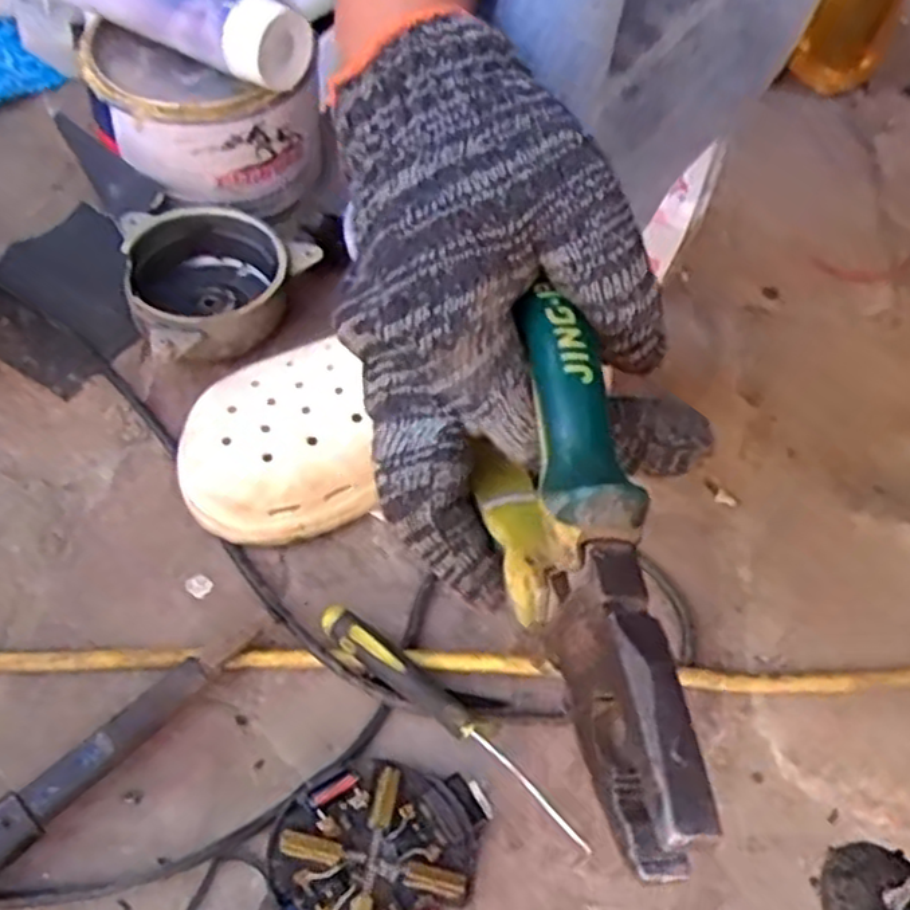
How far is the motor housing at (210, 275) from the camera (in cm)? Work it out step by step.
Edge pixels: (123, 253), (322, 253)
Real size ≈ 12.7 cm
Size in pixels = 322 - 123 = 199 px
Focal length ≈ 920 px
Distance = focal length · real size / size in pixels = 920 · 12.7 / 199 = 58.7 cm
